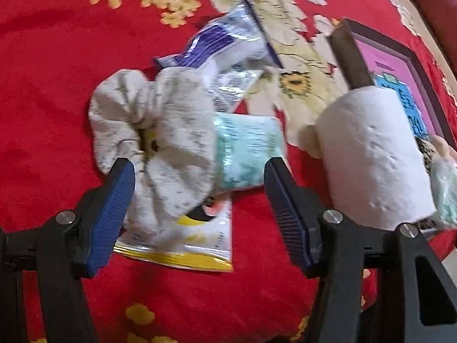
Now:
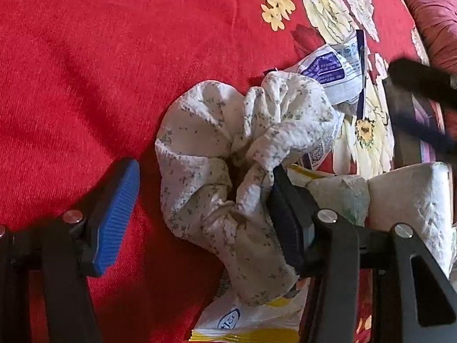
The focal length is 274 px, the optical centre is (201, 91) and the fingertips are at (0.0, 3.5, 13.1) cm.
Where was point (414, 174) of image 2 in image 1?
[344, 105]
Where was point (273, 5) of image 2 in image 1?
[176, 9]
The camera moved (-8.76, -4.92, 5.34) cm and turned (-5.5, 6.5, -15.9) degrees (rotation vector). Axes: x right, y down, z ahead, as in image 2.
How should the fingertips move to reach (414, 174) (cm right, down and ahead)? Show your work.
Match in image 1: (344, 105)
Lens distortion: too large to triangulate
Depth ≈ 17.1 cm
Right of the camera ≈ 17.9 cm
Down from the camera ≈ 7.0 cm
Offset = (right, down, depth) - fingertips = (17.9, 7.0, 17.1) - (0.0, 3.5, 13.1) = (17.9, 3.5, 4.0) cm
If I closed now, would that point be between the fingertips? no
